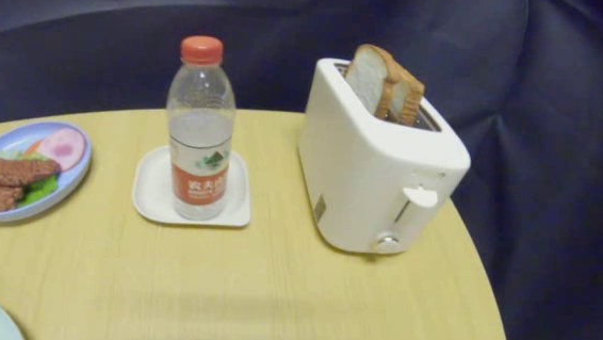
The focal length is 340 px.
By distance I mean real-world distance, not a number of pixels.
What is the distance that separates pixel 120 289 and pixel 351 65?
1.295 ft

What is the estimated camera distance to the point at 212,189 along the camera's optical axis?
341mm

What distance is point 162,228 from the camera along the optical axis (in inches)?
14.07

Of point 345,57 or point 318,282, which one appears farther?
point 345,57

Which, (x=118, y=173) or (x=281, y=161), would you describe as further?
(x=281, y=161)

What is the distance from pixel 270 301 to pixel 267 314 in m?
0.02

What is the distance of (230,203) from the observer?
401 mm

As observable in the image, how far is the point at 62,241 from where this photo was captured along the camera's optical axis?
306 mm

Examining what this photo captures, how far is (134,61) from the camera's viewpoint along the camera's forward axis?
0.57m

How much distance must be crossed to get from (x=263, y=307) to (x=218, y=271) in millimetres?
65

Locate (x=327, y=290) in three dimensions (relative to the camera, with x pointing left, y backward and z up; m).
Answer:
(-0.033, -0.350, -0.143)

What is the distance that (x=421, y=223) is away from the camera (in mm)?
356

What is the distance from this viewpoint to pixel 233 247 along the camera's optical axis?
0.36 meters

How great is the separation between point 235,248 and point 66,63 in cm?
52.1

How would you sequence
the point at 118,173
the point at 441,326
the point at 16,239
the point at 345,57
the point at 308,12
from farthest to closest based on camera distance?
1. the point at 345,57
2. the point at 308,12
3. the point at 118,173
4. the point at 441,326
5. the point at 16,239

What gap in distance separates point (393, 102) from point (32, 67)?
2.043 feet

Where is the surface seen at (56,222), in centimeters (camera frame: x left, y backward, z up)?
(28.3, -32.5, -5.9)

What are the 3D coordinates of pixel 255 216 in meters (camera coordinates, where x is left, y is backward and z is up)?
(0.056, -0.405, -0.064)

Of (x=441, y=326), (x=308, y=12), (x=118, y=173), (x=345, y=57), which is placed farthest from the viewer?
(x=345, y=57)

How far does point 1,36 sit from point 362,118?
642mm

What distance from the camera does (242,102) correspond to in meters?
0.69

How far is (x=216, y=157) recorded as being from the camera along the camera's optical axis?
1.021 ft

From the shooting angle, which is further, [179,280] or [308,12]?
[308,12]
